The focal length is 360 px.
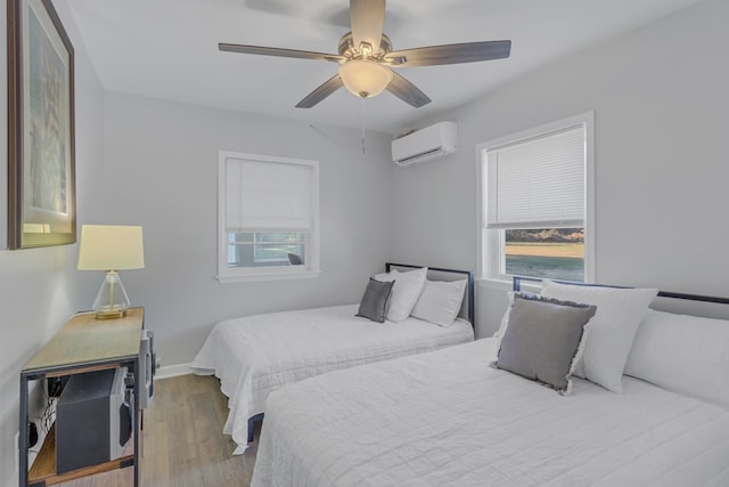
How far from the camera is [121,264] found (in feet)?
6.95

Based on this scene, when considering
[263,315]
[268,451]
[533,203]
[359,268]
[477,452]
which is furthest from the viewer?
[359,268]

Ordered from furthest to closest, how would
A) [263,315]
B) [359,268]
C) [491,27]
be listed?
[359,268] → [263,315] → [491,27]

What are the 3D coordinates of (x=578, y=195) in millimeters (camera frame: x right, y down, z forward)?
(1505, -337, 2564)

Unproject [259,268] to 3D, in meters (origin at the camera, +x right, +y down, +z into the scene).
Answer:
(-1.11, 0.26, 3.83)

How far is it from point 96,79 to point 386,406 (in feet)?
10.4

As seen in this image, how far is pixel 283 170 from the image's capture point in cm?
392

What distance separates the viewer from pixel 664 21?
2.07m

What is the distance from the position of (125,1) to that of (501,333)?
9.25 feet

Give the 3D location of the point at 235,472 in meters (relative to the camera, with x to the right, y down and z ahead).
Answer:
(-0.73, 1.29, 2.04)

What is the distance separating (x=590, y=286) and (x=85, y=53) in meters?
3.63

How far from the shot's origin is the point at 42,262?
158 cm

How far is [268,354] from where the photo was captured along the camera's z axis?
7.89 feet

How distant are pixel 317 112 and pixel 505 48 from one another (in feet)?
7.49

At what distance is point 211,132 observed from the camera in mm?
3523

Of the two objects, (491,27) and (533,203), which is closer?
(491,27)

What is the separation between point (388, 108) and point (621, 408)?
301cm

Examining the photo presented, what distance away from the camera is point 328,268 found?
13.7ft

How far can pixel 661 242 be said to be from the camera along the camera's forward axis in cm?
210

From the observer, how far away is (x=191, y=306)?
3.46 meters

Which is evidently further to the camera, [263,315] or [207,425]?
[263,315]

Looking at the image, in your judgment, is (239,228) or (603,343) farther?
(239,228)

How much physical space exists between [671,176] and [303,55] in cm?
215
